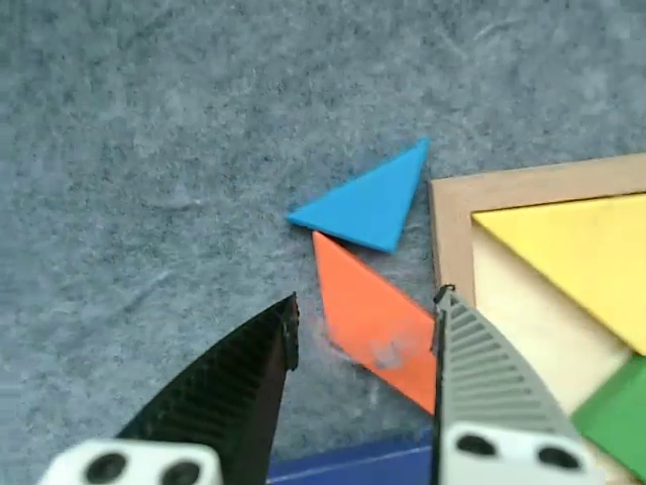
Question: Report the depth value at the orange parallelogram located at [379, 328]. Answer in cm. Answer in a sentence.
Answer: The camera is 14.0 centimetres from the orange parallelogram located at [379, 328].

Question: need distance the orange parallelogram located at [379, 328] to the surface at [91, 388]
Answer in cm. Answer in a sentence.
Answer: It's about 10.4 centimetres.

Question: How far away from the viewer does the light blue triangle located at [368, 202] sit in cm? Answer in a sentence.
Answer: Its depth is about 13.2 centimetres.

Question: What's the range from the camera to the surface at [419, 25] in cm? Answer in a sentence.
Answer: I'd say 13.0 centimetres.

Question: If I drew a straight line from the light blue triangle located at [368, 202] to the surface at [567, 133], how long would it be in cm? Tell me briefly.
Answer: About 6.1 centimetres.

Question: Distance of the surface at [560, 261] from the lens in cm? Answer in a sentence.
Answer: Its depth is about 13.1 centimetres.

